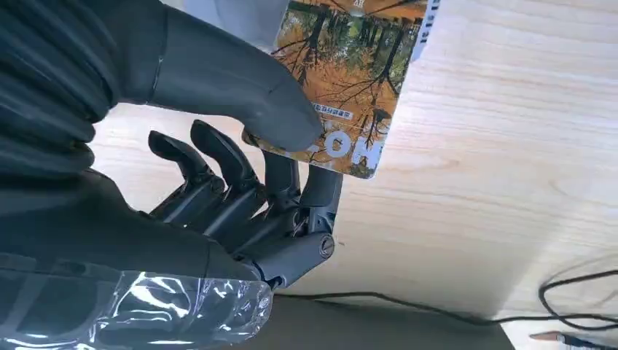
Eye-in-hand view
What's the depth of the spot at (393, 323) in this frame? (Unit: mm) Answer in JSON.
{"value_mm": 351}
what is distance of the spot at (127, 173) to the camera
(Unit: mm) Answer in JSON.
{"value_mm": 268}
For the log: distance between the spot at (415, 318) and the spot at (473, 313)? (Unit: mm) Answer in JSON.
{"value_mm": 77}
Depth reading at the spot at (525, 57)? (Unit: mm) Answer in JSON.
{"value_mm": 178}
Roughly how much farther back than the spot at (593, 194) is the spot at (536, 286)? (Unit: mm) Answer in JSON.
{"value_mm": 89}
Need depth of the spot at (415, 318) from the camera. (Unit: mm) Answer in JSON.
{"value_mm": 357}
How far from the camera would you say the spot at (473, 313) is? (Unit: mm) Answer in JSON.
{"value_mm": 374}
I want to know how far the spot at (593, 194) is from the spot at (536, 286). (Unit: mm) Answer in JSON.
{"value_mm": 136}
